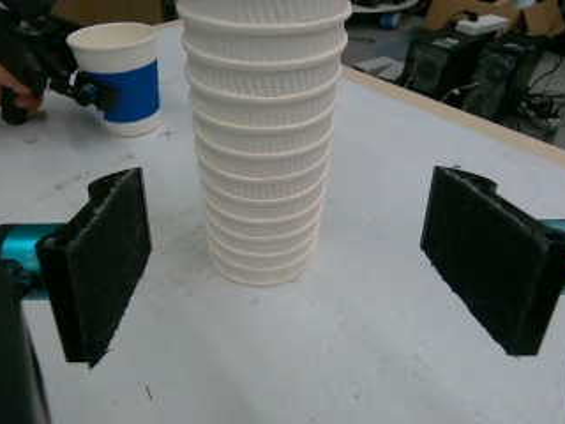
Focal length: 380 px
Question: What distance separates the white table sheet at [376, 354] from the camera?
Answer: 8.8 inches.

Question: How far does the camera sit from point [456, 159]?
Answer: 14.6 inches.

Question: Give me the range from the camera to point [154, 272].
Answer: 10.1 inches.

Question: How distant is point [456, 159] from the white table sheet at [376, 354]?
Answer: 8.9 inches.

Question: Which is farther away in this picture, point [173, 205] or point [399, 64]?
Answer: Point [399, 64].

